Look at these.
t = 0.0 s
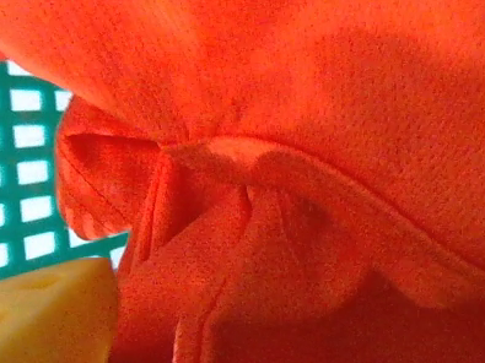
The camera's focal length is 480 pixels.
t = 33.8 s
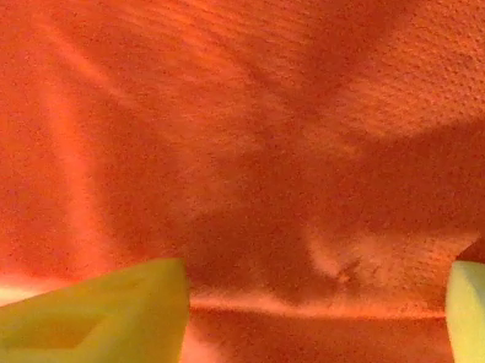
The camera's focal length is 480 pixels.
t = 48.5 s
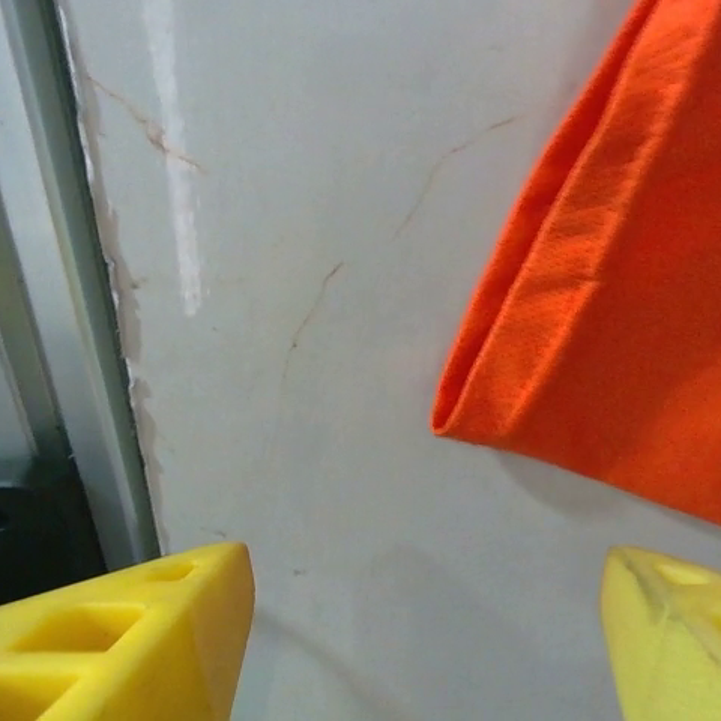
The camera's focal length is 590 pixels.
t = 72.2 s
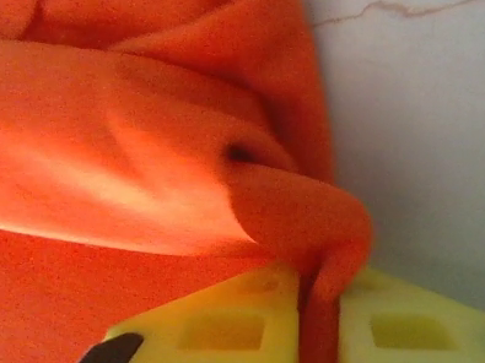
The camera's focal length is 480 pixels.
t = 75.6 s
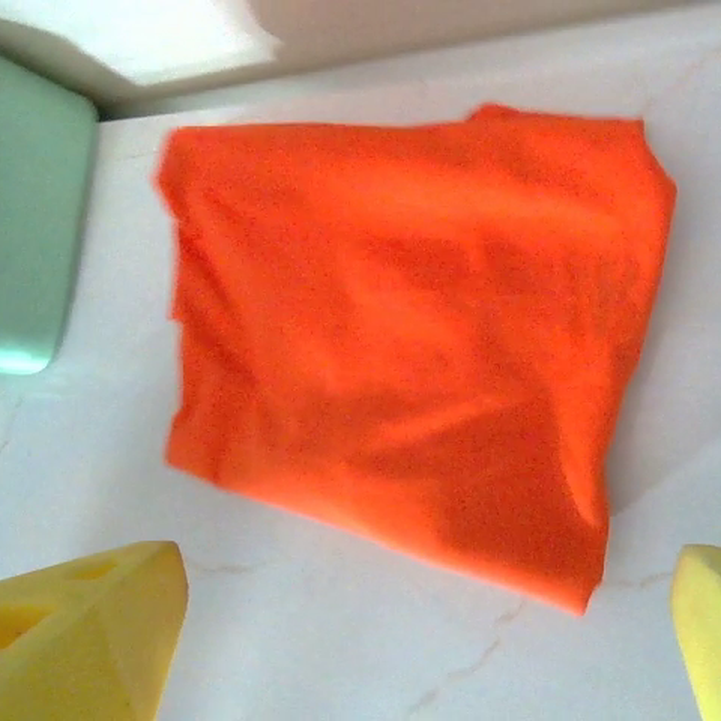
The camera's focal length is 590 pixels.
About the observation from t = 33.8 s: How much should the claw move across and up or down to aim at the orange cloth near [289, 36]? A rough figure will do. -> About 0 inches left and 2 inches up.
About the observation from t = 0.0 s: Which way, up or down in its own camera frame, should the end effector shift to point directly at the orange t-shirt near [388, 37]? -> Up, toward the orange t-shirt near [388, 37].
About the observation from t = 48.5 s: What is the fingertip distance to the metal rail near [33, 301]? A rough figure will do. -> 4 inches from the fingertips.
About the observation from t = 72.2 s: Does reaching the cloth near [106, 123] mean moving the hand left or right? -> Left, I think.
